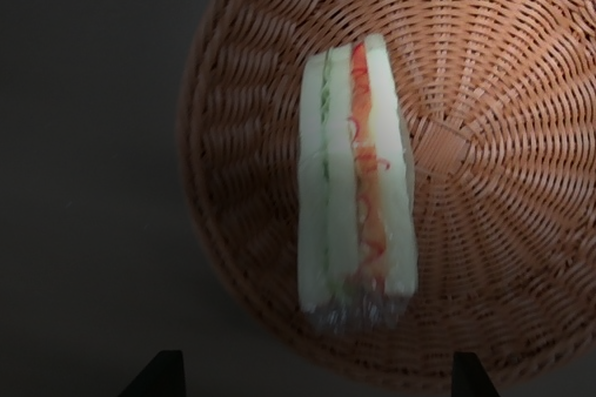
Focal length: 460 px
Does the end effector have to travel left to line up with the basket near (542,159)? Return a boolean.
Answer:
false
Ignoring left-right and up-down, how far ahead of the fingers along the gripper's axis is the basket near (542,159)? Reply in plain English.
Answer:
In the pointing direction, the distance still to close between the jaws and the basket near (542,159) is 0.130 m.
